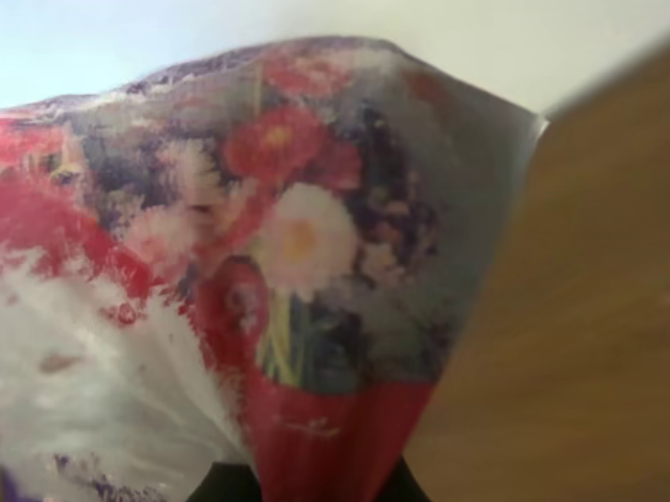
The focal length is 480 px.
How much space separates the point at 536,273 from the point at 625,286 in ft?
0.110

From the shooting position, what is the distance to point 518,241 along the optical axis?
0.222 meters

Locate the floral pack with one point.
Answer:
[248,261]

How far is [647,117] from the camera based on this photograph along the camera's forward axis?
0.671 feet

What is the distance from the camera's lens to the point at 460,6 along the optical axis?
0.563ft

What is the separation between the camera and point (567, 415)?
0.190 m

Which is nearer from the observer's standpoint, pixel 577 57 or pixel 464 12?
pixel 464 12

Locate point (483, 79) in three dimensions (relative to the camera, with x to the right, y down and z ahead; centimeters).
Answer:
(6.3, -7.3, 20.5)

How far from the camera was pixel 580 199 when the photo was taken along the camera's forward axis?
21.1cm

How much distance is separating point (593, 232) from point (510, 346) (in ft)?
0.193

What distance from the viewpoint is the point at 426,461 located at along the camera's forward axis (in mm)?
218

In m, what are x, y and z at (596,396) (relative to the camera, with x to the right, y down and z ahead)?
(0.099, 0.055, 0.186)

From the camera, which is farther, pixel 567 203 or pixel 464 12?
pixel 567 203

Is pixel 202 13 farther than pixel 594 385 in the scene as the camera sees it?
No

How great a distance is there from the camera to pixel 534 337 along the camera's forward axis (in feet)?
0.676

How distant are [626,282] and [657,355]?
29 millimetres

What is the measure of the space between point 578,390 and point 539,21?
144 mm

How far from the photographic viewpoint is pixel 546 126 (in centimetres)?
22.9
